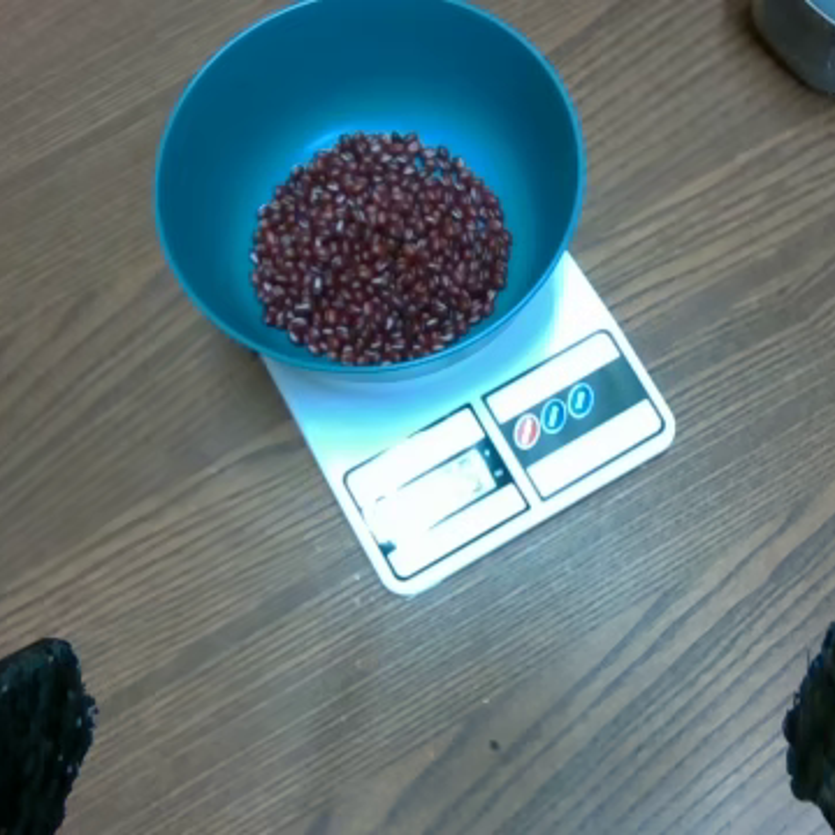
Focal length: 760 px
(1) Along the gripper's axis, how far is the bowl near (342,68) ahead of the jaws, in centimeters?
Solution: 29.8 centimeters
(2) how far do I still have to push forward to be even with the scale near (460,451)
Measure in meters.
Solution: 0.230 meters
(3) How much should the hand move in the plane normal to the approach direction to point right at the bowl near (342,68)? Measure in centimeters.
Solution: left: 5.1 centimeters, then up: 6.5 centimeters
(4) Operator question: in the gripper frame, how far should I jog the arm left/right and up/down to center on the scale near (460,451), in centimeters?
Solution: right: 0.2 centimeters, then down: 9.1 centimeters
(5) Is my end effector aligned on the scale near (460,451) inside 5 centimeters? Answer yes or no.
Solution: no
